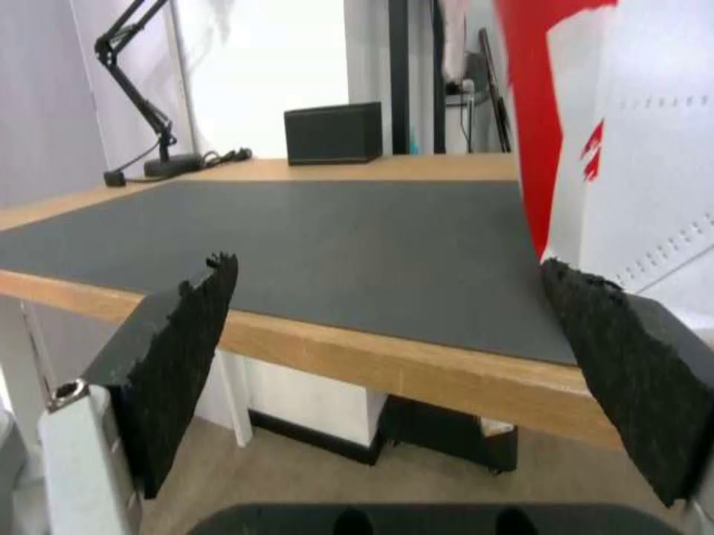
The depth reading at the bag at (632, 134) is 0.184 m.
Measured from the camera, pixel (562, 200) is 0.216 m away.
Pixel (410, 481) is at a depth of 1.155 m.
